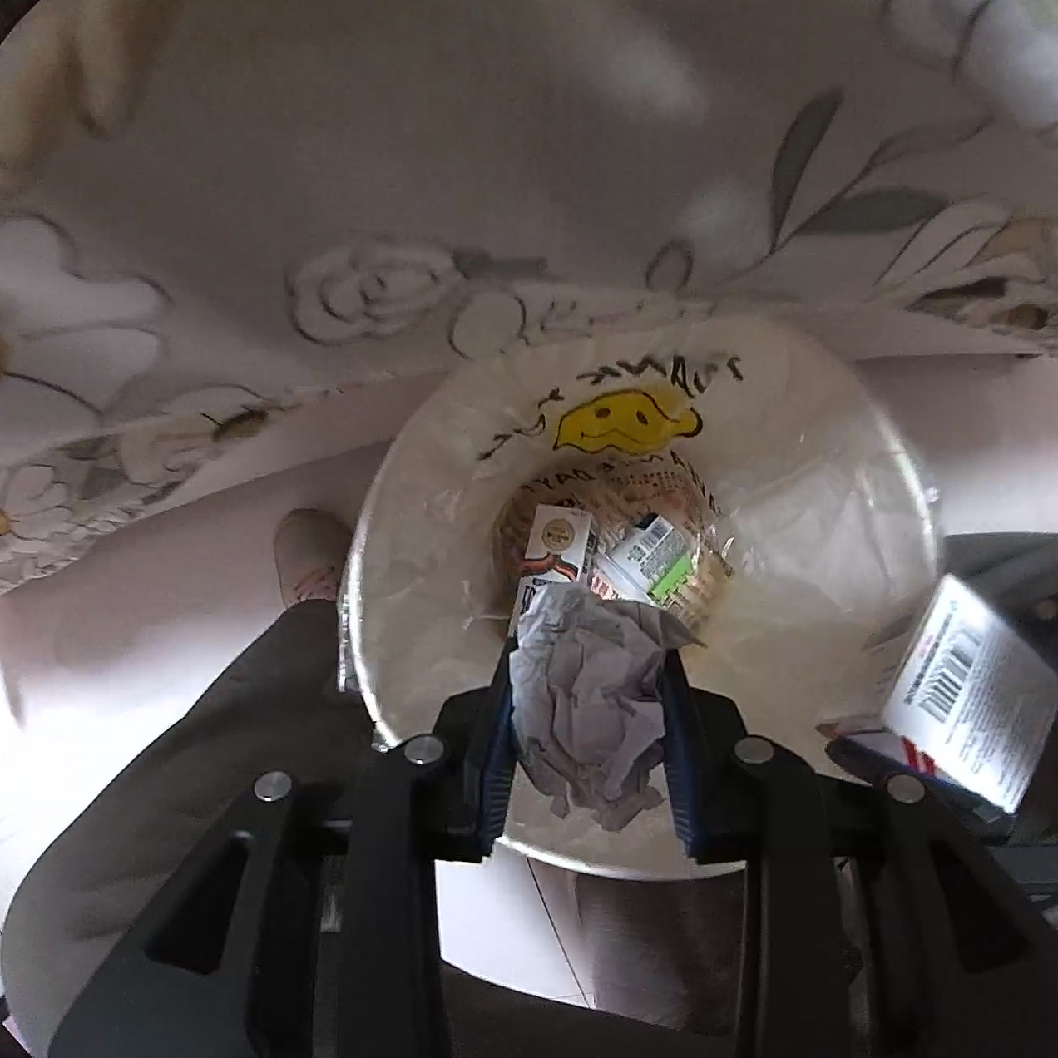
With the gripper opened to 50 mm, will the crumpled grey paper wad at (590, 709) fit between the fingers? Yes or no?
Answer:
yes
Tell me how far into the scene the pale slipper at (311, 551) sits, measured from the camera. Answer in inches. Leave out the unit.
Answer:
15.7
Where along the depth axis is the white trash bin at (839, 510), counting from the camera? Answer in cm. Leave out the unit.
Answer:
24.8
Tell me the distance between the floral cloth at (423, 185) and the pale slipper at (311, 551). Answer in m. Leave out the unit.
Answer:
0.426
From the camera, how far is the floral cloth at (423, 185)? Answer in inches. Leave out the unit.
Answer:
1.8
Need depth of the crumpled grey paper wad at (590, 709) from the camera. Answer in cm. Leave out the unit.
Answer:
9.0
